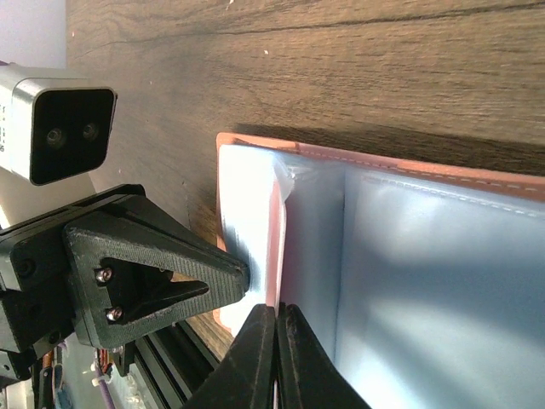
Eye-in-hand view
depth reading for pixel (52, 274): 5.5 inches
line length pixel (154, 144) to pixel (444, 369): 8.9 inches
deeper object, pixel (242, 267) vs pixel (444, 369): Pixel (242, 267)
